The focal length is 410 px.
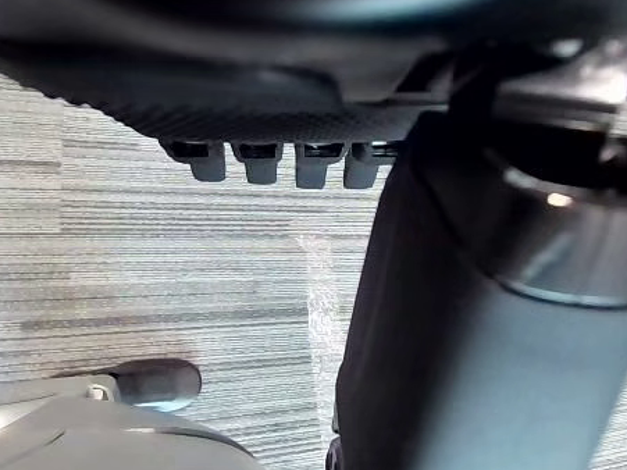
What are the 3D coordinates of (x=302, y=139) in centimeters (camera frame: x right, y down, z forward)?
(-0.2, -1.5, 6.5)

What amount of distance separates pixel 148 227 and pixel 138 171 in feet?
0.254

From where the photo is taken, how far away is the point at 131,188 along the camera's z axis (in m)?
0.540

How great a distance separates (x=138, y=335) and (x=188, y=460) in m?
0.458

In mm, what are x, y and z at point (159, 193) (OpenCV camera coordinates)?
(-209, -55, 549)

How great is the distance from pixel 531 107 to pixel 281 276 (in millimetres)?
545

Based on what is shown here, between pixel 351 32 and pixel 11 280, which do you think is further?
pixel 11 280

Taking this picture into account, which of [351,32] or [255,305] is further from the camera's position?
[255,305]

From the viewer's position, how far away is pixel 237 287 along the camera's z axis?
55.7 cm

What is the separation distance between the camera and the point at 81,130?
0.534 meters

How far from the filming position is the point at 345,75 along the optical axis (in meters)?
0.047

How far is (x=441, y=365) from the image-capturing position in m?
0.045

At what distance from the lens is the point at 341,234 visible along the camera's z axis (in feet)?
2.025

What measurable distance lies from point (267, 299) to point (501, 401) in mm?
536

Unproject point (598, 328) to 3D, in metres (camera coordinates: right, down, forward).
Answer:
(0.026, 0.009, 0.039)

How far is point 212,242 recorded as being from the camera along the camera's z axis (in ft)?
1.831

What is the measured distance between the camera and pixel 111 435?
0.106 meters

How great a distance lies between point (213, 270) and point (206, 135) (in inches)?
19.95

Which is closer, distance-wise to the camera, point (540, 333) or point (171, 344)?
point (540, 333)

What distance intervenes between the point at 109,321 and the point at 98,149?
22.6 centimetres

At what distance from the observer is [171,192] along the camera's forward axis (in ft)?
1.819
